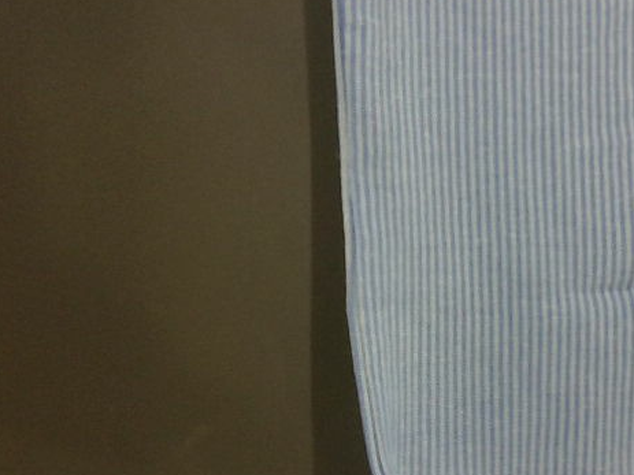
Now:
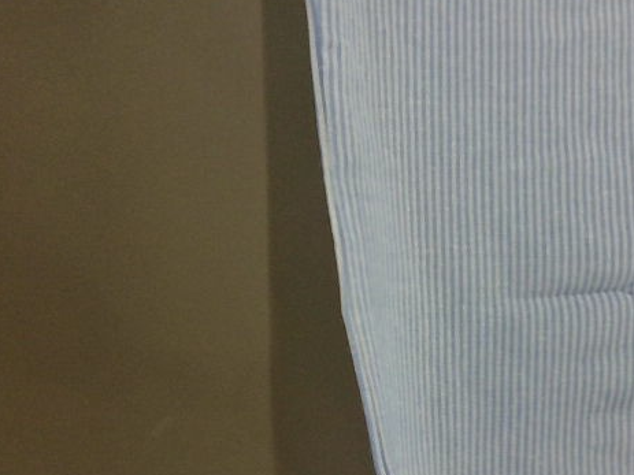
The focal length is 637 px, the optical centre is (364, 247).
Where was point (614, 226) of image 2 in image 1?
out of view
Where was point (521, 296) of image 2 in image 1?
[588, 290]
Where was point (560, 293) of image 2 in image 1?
[632, 286]
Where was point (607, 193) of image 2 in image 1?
out of view
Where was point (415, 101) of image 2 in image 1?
[467, 74]
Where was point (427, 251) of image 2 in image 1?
[482, 240]
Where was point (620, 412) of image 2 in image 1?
out of view
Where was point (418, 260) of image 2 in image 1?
[472, 251]
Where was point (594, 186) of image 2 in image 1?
out of view
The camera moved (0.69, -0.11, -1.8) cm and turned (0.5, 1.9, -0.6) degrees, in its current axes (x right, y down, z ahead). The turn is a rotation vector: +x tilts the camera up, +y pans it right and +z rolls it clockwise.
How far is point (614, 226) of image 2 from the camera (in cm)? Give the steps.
In image 1: out of view, so can't triangulate
Estimated depth ~ 19.2 cm
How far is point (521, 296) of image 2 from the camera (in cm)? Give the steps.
In image 1: (588, 290)
Lens distortion: small
With the camera's turn undone = (588, 290) rotated by (-0.5, -1.9, 0.6) degrees = (564, 297)
Shift in x = 564 - 521 = 43 px
Pixels from centre = 564 - 364 = 200 px
Depth = (focal length * move right - pixels from centre * move ahead) / shift = (637 * 0.69 - 200 * (-1.8)) / 43 = (439.53 - (-360)) / 43 = 799.53 / 43 = 18.6 cm
